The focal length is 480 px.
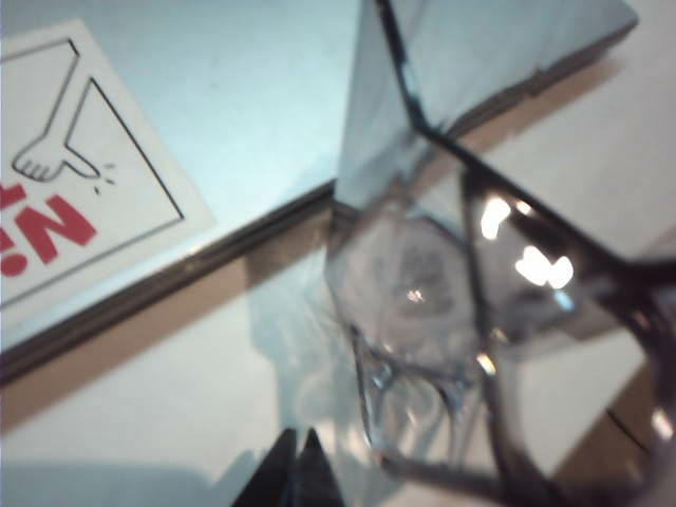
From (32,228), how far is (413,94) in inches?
5.27

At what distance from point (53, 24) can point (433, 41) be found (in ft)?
0.46

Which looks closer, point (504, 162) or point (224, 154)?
point (224, 154)

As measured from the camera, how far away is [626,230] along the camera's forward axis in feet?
0.66

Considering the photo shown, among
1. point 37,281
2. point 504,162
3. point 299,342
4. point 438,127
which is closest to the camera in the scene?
point 37,281

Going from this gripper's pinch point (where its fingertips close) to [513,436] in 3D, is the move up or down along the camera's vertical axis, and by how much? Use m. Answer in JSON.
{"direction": "down", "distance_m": 0.020}

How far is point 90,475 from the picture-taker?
0.417 ft

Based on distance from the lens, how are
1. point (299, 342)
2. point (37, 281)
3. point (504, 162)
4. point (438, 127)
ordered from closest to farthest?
point (37, 281)
point (299, 342)
point (438, 127)
point (504, 162)

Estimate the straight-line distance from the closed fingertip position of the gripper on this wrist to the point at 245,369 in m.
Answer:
0.06

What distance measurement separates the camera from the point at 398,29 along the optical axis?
196 mm

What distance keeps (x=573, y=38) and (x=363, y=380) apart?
18.0cm

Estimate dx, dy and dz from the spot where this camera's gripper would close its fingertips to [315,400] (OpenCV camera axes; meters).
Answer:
(0.000, 0.007, 0.051)

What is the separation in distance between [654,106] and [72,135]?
256 millimetres

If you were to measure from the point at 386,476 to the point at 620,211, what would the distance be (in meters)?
0.15

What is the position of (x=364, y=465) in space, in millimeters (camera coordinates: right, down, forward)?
(5, 62, 141)

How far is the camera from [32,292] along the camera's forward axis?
0.410 feet

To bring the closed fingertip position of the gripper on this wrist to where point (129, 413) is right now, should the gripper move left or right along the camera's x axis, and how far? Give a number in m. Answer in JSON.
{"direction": "left", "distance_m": 0.052}

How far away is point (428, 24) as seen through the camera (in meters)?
0.20

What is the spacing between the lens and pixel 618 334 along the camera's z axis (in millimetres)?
177

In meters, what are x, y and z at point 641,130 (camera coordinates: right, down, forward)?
(0.140, -0.059, 0.229)

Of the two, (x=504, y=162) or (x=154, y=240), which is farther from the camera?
(x=504, y=162)

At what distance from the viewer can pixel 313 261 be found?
0.17m

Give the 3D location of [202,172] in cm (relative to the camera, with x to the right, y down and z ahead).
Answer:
(-4.5, -2.6, 15.0)

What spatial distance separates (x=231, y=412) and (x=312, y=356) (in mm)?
29

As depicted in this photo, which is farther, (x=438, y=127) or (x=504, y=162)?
(x=504, y=162)

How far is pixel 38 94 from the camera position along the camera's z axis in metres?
0.15

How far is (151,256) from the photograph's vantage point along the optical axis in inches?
5.34
